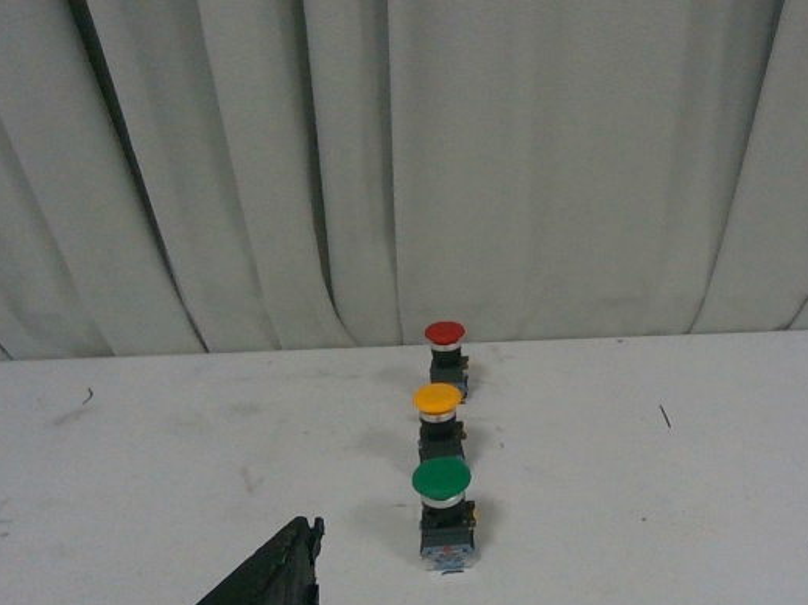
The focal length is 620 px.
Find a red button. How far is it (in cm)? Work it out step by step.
Location: (442, 333)
Endpoints: (425, 332), (464, 332)
Size in pixels = 464 - 425 = 39 px
Actual size ≈ 3.7 cm
Depth = focal length * actual size / size in pixels = 620 * 3.7 / 39 = 58.8 cm
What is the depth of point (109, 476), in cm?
53.2
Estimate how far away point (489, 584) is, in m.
0.420
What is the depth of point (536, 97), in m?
0.552
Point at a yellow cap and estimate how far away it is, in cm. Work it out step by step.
Location: (436, 397)
Endpoints: (414, 398), (461, 398)
Size in pixels = 461 - 414 = 47 px
Actual size ≈ 3.6 cm
Depth = focal length * actual size / size in pixels = 620 * 3.6 / 47 = 47.5 cm
